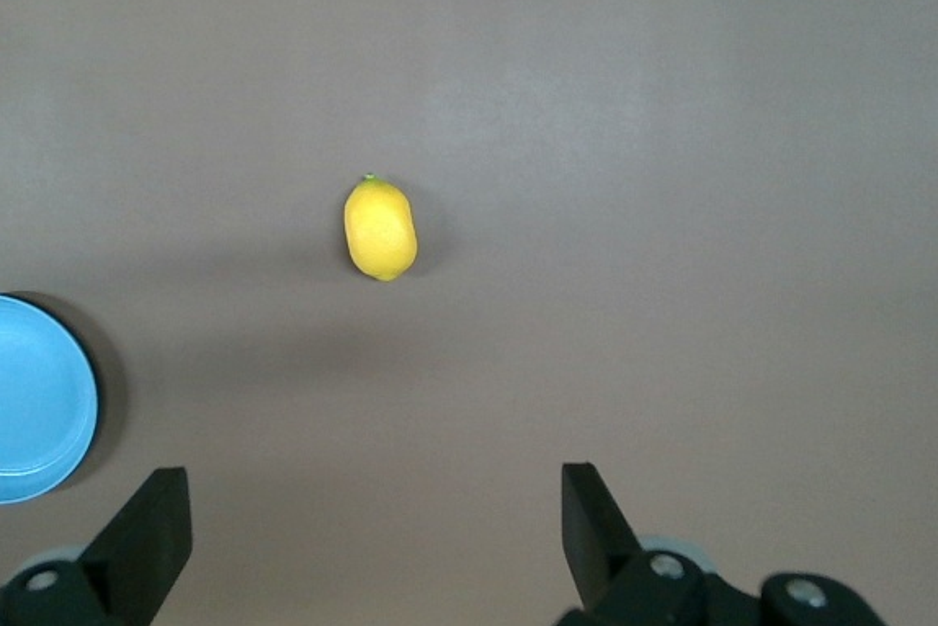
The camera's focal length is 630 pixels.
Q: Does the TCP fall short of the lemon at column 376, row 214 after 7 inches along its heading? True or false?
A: True
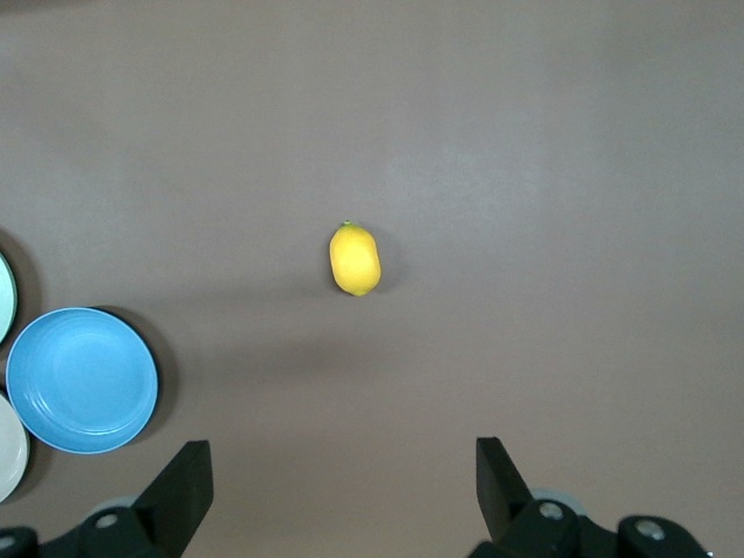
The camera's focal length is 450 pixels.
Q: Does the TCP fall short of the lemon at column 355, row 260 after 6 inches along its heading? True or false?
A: True
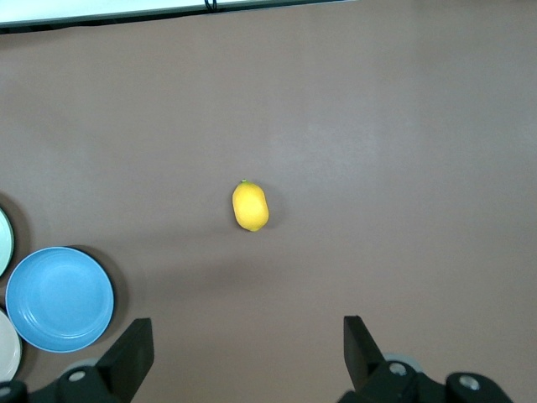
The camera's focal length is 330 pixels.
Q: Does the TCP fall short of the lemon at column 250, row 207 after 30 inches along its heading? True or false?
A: False
